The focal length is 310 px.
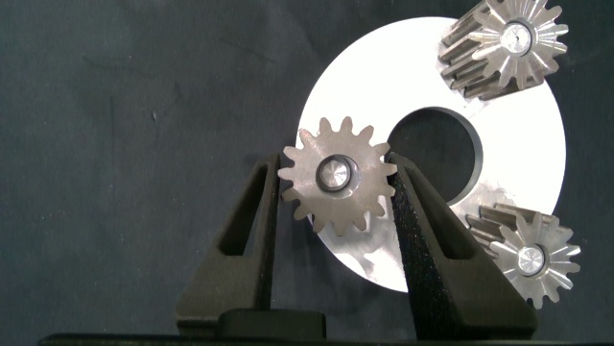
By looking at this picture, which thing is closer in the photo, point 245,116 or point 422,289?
point 422,289

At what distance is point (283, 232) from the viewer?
16.2cm

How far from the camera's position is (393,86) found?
0.151 m

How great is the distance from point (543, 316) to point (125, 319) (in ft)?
0.737

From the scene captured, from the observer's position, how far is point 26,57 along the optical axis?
150 mm

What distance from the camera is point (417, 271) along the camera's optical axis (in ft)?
0.291

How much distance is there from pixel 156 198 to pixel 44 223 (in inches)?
2.23

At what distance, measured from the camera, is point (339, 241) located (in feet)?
0.519

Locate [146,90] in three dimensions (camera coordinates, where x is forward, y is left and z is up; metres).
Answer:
(0.154, 0.080, 0.041)

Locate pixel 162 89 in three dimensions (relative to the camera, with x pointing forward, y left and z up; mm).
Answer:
(154, 72, 41)

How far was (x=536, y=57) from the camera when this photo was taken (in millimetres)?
119

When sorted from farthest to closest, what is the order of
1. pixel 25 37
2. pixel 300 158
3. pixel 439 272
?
1. pixel 25 37
2. pixel 300 158
3. pixel 439 272

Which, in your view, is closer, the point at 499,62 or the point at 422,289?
the point at 422,289

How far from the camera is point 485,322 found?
0.063 m

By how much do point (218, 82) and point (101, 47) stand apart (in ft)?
0.193

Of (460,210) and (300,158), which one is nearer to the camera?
(300,158)

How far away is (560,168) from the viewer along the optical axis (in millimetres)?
154

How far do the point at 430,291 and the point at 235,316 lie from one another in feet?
0.159

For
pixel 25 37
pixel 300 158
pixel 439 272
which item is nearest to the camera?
pixel 439 272

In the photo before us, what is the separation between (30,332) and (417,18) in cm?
24.7

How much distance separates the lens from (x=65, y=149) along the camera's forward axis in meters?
0.153

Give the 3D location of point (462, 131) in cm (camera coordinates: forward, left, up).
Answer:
(16.2, -8.2, 2.2)

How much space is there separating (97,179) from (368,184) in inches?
5.29
